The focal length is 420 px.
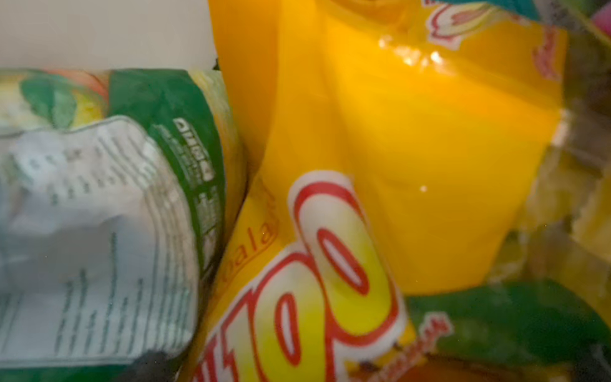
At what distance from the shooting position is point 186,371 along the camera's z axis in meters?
0.106

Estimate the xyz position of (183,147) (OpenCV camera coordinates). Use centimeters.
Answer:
(-2.8, -1.0, 10.3)

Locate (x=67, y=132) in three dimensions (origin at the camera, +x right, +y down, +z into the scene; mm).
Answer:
(-46, -12, 91)

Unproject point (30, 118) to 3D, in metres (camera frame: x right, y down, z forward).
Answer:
(-0.052, -0.014, 0.090)

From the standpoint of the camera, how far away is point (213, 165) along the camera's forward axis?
0.352ft

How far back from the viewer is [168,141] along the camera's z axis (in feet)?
0.333

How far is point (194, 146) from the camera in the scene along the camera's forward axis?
10.5 centimetres

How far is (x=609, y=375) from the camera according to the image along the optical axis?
0.074 metres

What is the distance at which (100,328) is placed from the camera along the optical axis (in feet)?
0.312

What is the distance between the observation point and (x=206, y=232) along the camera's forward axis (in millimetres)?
105

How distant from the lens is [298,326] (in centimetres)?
8.5

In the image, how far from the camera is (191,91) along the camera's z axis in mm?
113
